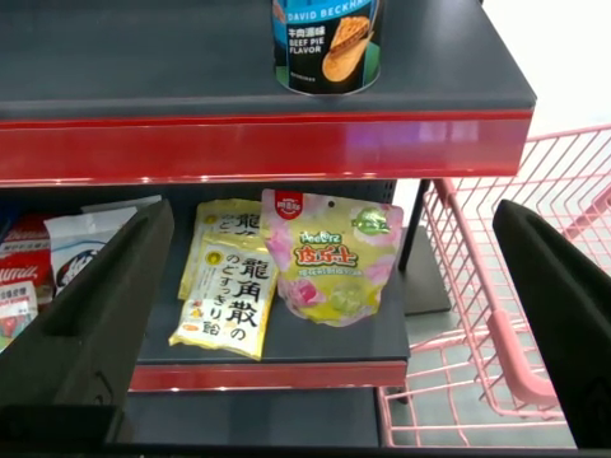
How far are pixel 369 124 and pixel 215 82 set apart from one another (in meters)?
0.103

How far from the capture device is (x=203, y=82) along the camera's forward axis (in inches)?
10.51

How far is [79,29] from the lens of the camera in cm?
32.1

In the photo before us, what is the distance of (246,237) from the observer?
67.6 centimetres

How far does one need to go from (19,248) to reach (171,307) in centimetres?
27.3

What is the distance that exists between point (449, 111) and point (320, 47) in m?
0.088

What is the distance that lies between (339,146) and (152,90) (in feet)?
0.412

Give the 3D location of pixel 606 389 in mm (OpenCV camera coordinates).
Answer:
(57, 30, 78)

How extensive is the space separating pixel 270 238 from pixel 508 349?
29.6 centimetres

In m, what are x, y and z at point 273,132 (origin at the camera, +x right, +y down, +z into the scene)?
(-0.020, -0.061, 0.264)

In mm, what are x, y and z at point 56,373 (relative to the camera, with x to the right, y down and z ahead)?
(-42, 24, 68)

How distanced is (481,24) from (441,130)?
10.2cm

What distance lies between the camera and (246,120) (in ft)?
0.850

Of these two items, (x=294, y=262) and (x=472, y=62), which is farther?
(x=294, y=262)

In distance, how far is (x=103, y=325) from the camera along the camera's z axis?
8.1cm

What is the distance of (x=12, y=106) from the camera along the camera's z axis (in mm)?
261

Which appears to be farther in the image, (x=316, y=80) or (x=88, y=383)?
(x=316, y=80)

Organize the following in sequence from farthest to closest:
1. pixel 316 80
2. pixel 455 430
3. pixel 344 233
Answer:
1. pixel 455 430
2. pixel 344 233
3. pixel 316 80

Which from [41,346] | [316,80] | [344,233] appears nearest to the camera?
[41,346]

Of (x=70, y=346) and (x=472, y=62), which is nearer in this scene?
(x=70, y=346)

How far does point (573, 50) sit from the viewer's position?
1795mm

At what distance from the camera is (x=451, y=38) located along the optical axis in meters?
0.287

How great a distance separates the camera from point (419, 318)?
110.9 centimetres
